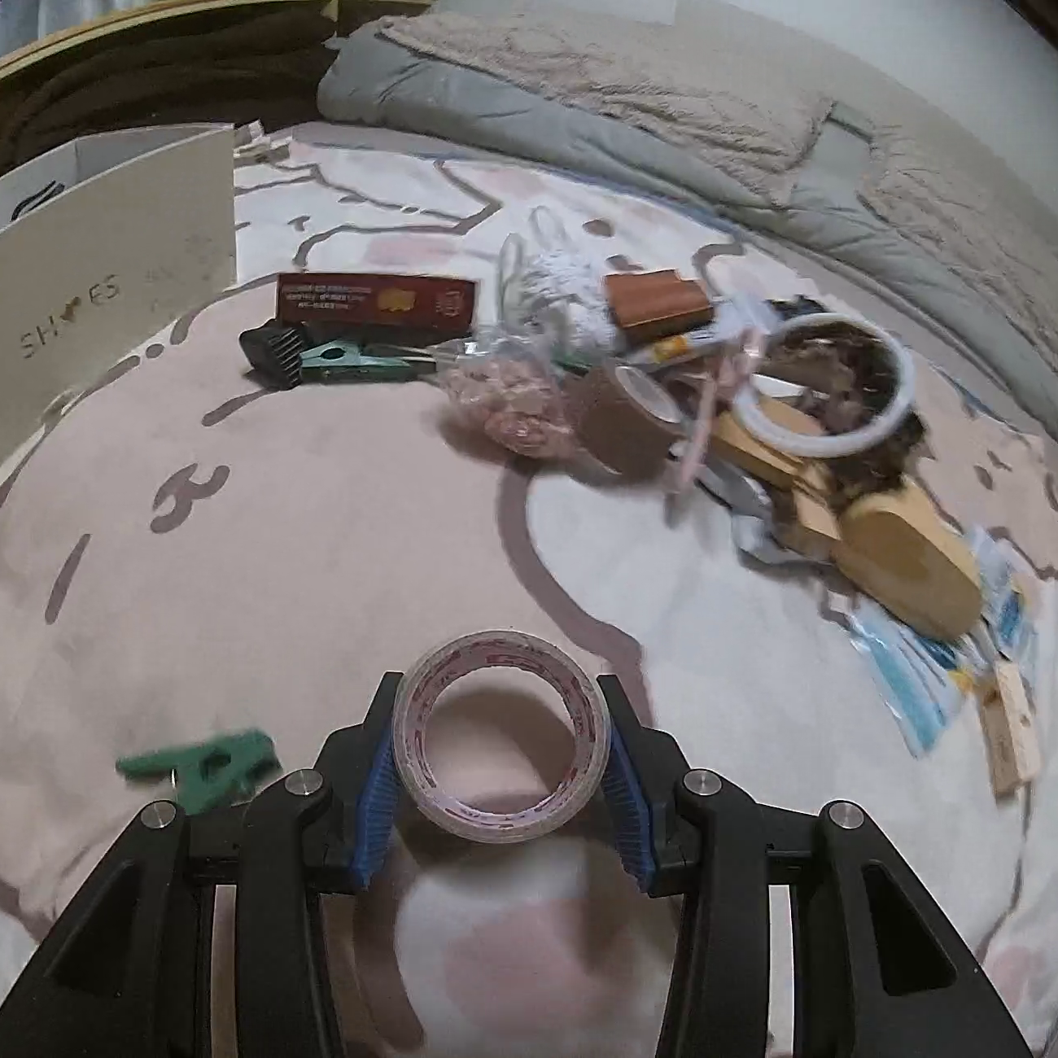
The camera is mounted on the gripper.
**Question:** Mirror the photo across its vertical centre line. From the brown tape roll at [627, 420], which way is the green clip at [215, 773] now, left or right? Answer in JSON.
**Answer:** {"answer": "right"}

**Question:** Camera's view: is rightward or leftward the way to push the brown tape roll so it ends up touching the green clip? Answer in JSON.
**Answer:** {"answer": "leftward"}

